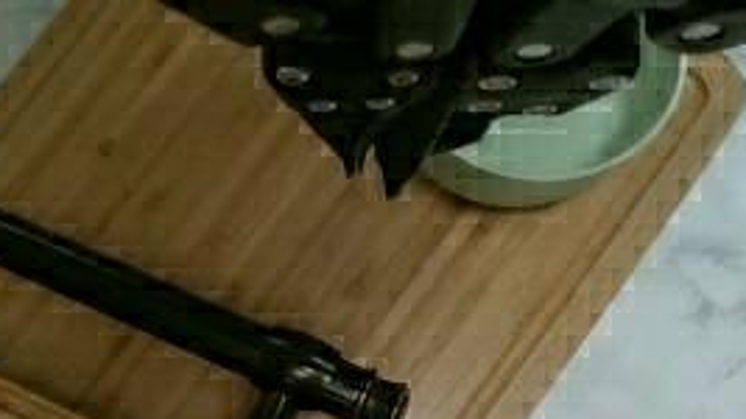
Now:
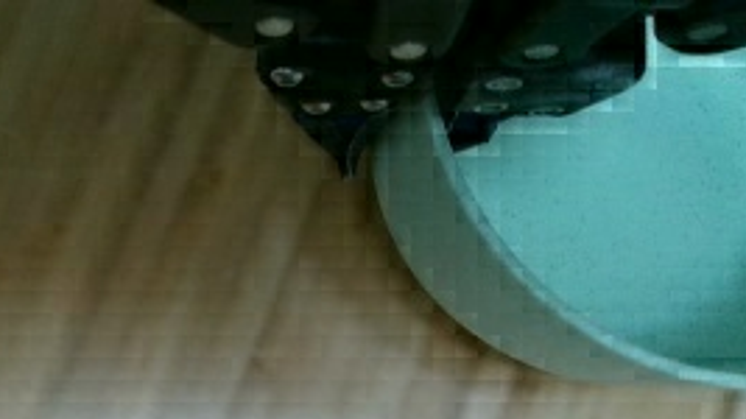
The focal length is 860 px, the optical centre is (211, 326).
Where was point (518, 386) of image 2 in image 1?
[478, 227]
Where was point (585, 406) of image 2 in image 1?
[510, 245]
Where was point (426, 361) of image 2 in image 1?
[435, 204]
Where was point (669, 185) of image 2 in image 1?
[575, 140]
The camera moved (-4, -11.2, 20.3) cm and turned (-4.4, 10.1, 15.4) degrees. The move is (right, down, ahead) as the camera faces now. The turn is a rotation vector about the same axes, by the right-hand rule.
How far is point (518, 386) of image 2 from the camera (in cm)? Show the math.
Same point in image 1: (478, 227)
Lens distortion: small
With the camera's turn undone = (478, 227) rotated by (4.4, -10.1, -15.4) degrees = (280, 118)
Parallax in y = 118 − 386 = -268 px
Pixels from centre = 118 − 326 = -208 px
Depth = (focal length × move down − pixels from centre × move ahead) ÷ parallax = (860 × (-11.2) − (-208) × 20.3) ÷ (-268) = (-9632 − (-4222.4)) ÷ (-268) = -5409.6 ÷ (-268) = 20.2 cm
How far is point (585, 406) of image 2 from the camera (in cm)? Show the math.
Same point in image 1: (510, 245)
Lens distortion: small
With the camera's turn undone = (510, 245) rotated by (4.4, -10.1, -15.4) degrees = (313, 128)
Parallax in y = 128 − 406 = -278 px
Pixels from centre = 128 − 326 = -198 px
Depth = (focal length × move down − pixels from centre × move ahead) ÷ parallax = (860 × (-11.2) − (-198) × 20.3) ÷ (-278) = (-9632 − (-4019.4)) ÷ (-278) = -5612.6 ÷ (-278) = 20.2 cm
